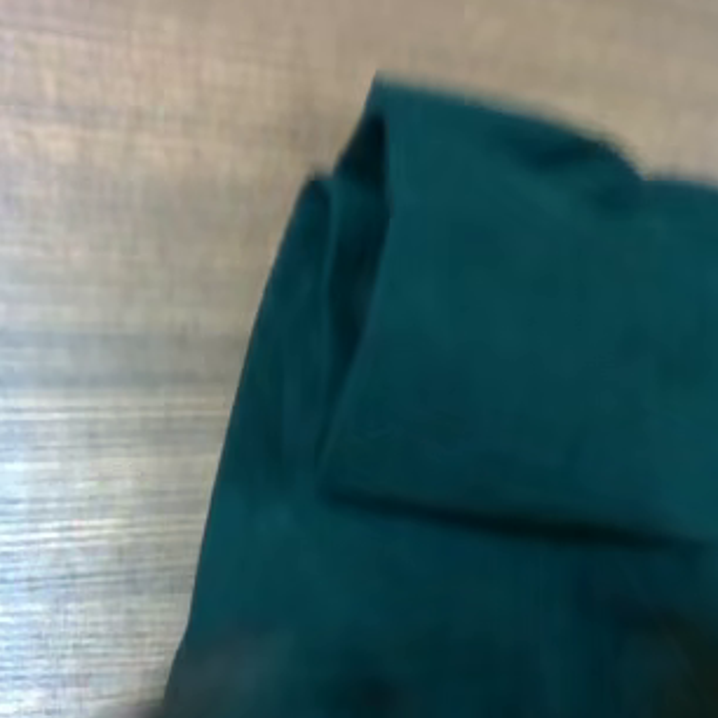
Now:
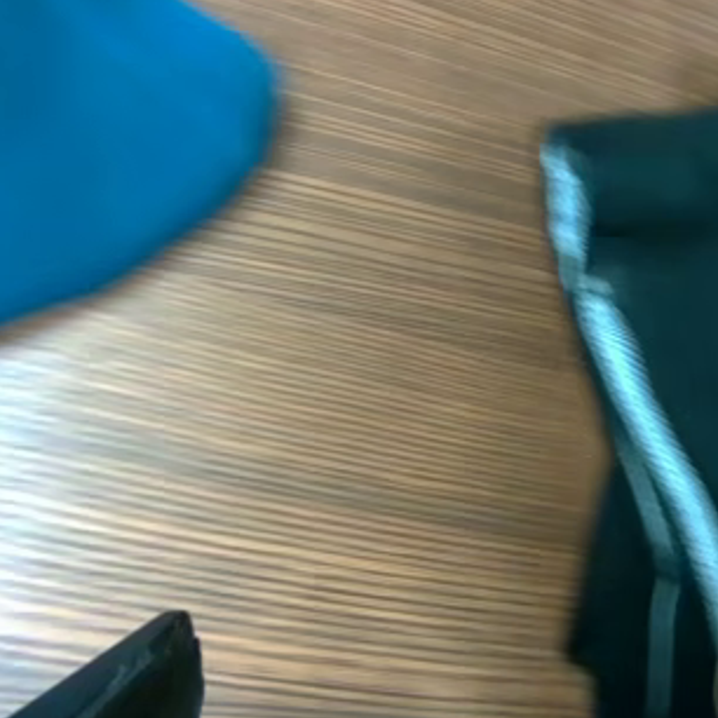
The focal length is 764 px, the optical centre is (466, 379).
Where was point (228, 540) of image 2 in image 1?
out of view
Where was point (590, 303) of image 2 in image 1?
moved
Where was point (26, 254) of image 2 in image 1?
out of view
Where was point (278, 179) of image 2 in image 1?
out of view
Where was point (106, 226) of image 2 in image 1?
out of view
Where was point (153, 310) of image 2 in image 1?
out of view
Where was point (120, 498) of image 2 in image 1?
out of view
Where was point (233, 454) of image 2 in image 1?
out of view
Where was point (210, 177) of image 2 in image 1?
out of view
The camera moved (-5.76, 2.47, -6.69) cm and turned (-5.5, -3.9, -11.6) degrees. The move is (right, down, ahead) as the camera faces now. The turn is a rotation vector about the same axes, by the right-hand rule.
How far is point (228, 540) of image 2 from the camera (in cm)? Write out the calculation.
In image 1: out of view, so can't triangulate
Depth by eye ~ 19.4 cm
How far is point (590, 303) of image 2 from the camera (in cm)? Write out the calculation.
In image 1: it moved, so can't triangulate
Depth by eye ~ 22.8 cm
